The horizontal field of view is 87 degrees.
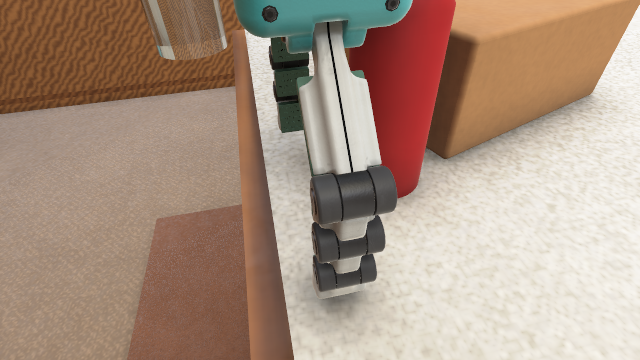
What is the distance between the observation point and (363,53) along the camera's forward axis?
164 millimetres

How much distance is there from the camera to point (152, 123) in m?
1.741

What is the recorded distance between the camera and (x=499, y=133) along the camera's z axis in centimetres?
26.1

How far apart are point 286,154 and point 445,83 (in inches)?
4.80

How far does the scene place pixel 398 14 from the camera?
0.096 meters

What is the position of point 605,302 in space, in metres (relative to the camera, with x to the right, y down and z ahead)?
(0.135, 0.058, 0.159)

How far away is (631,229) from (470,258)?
0.099m

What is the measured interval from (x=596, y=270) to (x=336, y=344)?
0.457ft

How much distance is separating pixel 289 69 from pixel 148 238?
1.132 m

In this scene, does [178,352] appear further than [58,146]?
No

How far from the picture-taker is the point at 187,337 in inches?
34.33

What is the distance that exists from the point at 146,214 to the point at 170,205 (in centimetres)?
8.7

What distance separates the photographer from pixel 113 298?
982 millimetres

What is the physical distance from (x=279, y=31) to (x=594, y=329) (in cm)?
18.1

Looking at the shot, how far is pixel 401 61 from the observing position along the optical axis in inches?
6.20

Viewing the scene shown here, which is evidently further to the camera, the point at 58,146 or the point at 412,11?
the point at 58,146

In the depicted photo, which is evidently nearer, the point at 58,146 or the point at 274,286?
the point at 274,286

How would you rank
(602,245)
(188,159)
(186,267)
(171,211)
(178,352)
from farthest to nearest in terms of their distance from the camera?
(188,159)
(171,211)
(186,267)
(178,352)
(602,245)

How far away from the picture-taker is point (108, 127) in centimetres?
172.4

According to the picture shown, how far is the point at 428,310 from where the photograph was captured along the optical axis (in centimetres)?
15.9

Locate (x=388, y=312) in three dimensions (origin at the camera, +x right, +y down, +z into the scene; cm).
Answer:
(3.2, 6.3, 15.8)

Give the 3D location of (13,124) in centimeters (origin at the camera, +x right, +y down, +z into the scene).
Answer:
(-162.4, -29.4, 177.7)

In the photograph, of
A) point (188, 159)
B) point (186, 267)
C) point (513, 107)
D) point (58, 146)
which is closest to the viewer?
point (513, 107)
